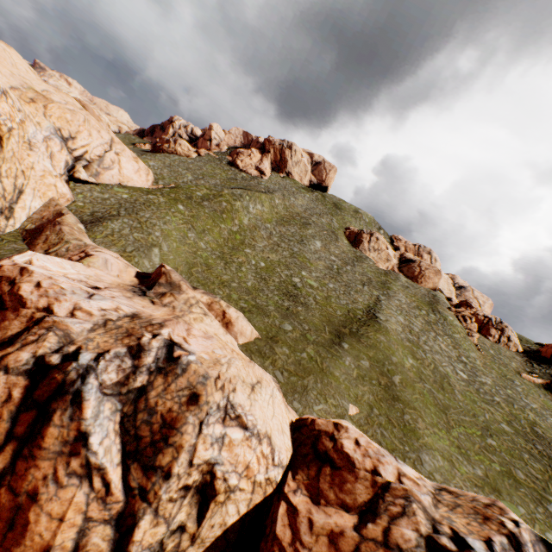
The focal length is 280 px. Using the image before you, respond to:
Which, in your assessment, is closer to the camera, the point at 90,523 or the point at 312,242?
the point at 90,523

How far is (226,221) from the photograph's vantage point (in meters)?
45.7

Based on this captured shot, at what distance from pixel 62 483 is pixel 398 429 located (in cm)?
2150

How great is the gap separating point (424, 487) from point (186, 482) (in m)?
10.5

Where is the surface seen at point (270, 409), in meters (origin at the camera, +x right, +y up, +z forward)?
(-0.28, -6.74, 13.97)

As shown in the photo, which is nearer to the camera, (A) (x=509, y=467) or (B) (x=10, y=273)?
(B) (x=10, y=273)

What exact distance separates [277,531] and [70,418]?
8705 mm

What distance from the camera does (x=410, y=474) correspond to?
42.5 ft

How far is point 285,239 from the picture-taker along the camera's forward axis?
174 ft

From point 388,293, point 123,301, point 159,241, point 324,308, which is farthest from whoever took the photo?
point 388,293

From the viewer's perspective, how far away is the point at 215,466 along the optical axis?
10961 millimetres

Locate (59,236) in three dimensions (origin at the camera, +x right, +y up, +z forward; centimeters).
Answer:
(-1915, 348, 2447)

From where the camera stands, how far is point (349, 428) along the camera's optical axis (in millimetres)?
14195

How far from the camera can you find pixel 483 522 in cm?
1082

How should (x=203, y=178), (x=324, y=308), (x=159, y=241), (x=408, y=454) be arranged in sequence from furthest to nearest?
(x=203, y=178)
(x=324, y=308)
(x=159, y=241)
(x=408, y=454)

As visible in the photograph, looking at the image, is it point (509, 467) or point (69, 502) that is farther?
point (509, 467)

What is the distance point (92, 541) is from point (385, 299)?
43.8 meters

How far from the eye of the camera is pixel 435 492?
41.9ft

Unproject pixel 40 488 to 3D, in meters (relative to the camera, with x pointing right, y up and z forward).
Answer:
(-7.70, -6.96, 9.04)

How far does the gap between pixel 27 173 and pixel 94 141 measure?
11782 mm

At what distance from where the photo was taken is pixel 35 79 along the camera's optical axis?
32094 millimetres

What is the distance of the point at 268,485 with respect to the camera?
40.0 feet

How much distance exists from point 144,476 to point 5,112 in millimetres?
28087
